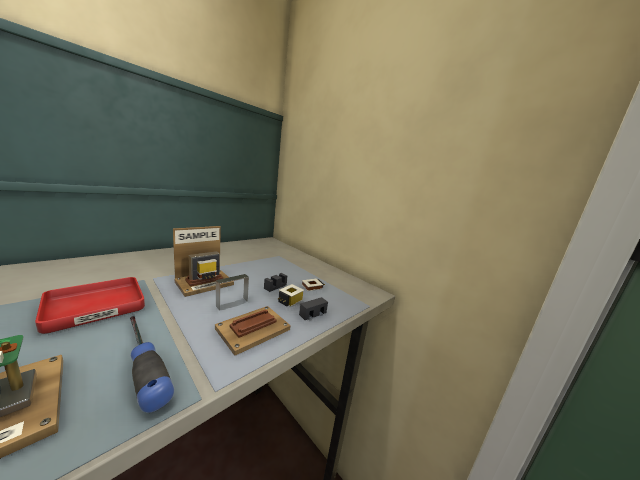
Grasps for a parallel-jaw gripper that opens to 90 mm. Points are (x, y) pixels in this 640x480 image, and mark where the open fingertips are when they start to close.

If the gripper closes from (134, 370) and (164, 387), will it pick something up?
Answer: No

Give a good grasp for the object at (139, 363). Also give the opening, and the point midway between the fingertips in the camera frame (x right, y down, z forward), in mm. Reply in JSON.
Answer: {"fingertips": [[121, 390], [174, 368]], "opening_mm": 52, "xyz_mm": [-208, 169, 279]}

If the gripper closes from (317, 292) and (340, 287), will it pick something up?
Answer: No

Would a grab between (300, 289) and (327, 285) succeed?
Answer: Yes

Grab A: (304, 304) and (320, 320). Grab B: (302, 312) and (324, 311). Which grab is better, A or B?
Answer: A

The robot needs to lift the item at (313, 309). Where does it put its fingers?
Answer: [[294, 316], [331, 308]]

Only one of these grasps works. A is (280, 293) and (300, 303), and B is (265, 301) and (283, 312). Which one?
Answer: A

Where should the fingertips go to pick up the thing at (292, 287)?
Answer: [[277, 291], [304, 305]]

